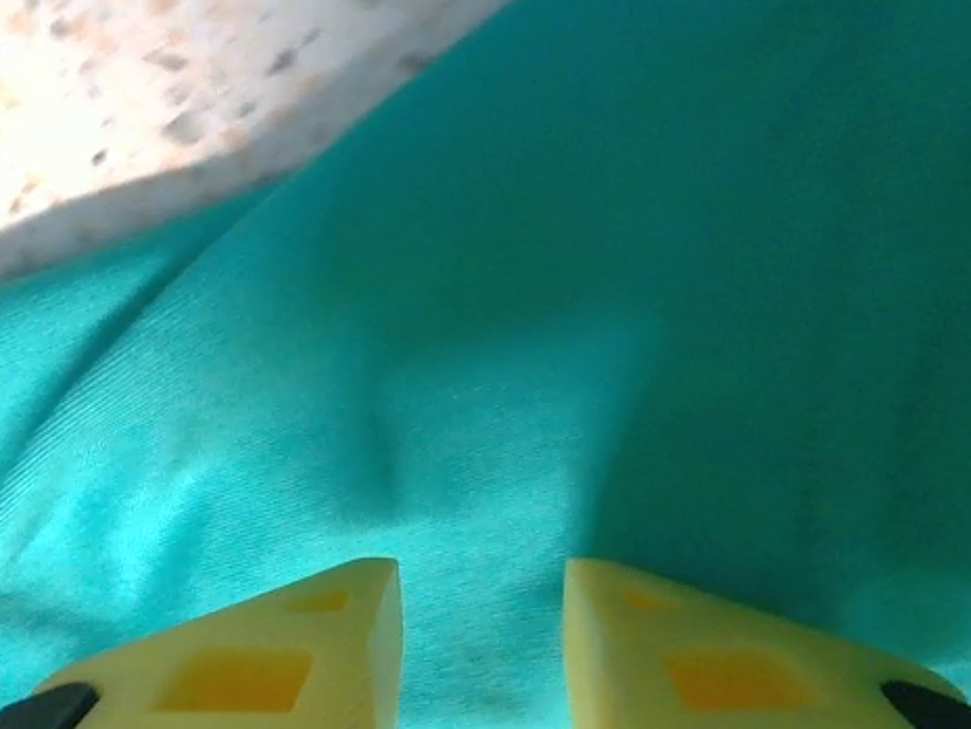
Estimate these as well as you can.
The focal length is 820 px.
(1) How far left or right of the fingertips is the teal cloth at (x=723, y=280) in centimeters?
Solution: 2.3 centimetres right.
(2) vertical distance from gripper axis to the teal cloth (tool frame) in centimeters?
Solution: 3.9 centimetres up.
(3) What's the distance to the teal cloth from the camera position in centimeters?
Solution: 7.7 centimetres.
